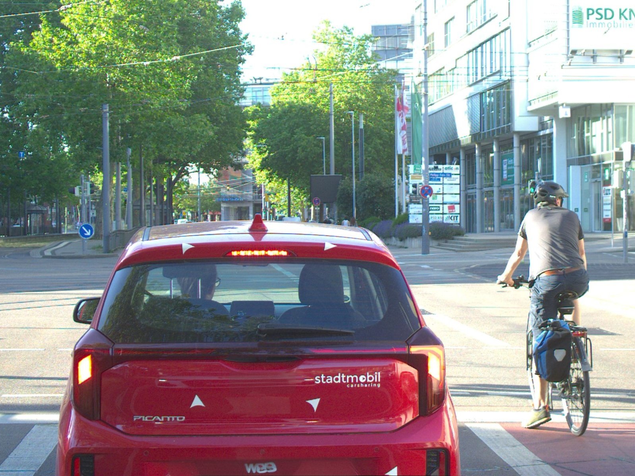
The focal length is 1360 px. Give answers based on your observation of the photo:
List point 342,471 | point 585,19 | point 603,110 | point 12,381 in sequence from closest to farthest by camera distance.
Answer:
point 342,471 < point 12,381 < point 585,19 < point 603,110

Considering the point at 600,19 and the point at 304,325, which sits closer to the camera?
the point at 304,325

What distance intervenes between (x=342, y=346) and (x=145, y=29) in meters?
64.7

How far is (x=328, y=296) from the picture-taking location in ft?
17.3

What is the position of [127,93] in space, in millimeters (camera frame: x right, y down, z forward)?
(-9090, -6910, 65382)

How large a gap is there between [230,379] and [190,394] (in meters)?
0.16

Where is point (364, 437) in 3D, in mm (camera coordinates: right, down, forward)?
(179, 748, 5136)

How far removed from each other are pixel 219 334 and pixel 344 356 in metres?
0.54

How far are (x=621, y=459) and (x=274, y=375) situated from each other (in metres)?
4.23

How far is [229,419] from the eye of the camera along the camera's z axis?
508 centimetres

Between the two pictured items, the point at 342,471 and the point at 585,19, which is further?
the point at 585,19

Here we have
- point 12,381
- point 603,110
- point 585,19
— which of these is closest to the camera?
point 12,381

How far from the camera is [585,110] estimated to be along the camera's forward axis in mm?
75302

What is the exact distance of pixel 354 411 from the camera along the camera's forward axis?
515cm

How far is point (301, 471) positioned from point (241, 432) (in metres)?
0.27

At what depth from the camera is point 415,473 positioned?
203 inches

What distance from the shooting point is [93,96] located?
213 feet

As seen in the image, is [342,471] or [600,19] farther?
[600,19]

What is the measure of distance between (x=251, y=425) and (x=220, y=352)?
11.5 inches

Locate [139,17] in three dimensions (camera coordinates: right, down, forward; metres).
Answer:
(-8.23, -10.17, 63.09)

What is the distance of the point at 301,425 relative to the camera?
5.11 metres

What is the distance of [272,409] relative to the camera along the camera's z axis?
5102 millimetres

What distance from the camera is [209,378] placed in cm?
509
